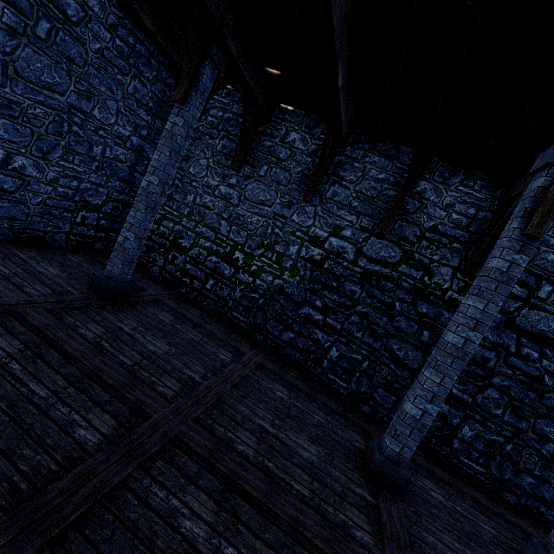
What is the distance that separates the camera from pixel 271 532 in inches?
107

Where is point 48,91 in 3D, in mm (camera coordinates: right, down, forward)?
(-4584, -3731, 5566)

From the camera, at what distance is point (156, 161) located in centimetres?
547

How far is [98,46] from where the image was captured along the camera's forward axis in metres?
5.94

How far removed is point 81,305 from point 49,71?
4.68 meters

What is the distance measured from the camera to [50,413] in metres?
2.83

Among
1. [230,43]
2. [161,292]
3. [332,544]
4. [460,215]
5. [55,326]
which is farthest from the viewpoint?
[161,292]

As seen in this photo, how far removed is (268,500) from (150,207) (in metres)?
5.25

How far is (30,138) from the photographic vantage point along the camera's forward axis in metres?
5.66

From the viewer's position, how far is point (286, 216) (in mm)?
7387

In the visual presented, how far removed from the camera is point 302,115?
7.32 m

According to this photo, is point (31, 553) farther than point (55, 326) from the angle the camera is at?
No

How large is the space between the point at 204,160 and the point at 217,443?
732cm

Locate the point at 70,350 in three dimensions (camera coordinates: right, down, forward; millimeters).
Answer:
(-2811, 996, 3771)

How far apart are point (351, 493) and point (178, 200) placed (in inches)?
314

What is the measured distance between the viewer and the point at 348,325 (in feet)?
21.9

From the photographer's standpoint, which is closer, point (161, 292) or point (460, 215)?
point (460, 215)

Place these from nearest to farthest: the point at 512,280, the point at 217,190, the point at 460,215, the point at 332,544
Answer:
the point at 332,544 → the point at 512,280 → the point at 460,215 → the point at 217,190

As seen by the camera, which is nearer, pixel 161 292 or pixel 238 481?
pixel 238 481

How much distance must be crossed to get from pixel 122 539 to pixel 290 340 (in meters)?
5.12

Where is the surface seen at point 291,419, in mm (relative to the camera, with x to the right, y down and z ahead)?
(244, 2430, 4727)

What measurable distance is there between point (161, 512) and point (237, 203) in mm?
6753

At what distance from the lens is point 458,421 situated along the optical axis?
226 inches
